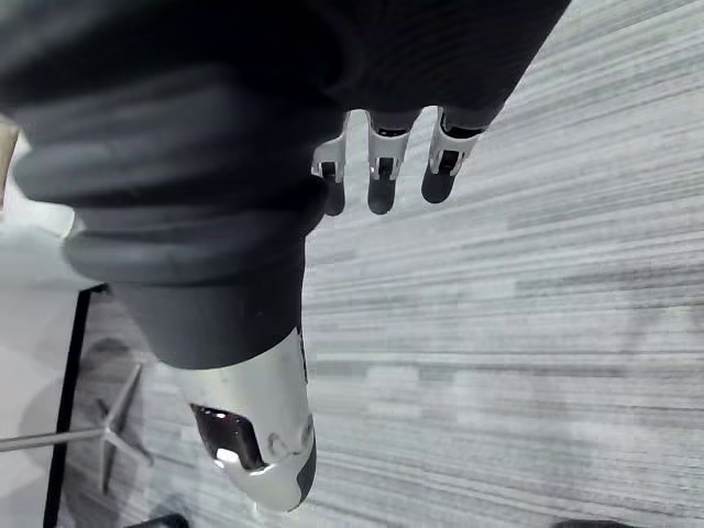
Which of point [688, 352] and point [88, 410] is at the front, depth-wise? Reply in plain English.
For point [688, 352] versus point [88, 410], closer to the camera is point [688, 352].

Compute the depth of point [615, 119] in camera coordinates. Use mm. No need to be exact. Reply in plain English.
The distance from the camera to point [615, 119] is 523 mm.

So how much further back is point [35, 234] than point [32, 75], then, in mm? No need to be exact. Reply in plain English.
Measured from the camera, point [35, 234] sits behind point [32, 75] by 820 mm.

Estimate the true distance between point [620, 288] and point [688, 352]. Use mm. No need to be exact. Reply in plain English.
Between point [620, 288] and point [688, 352], the distance is 109 mm.

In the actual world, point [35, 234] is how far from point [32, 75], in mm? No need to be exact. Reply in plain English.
As the crow flies, point [35, 234] to point [32, 75] is 1118 mm.

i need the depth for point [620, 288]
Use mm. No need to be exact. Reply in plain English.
In this image, the depth of point [620, 288] is roughly 477 mm.

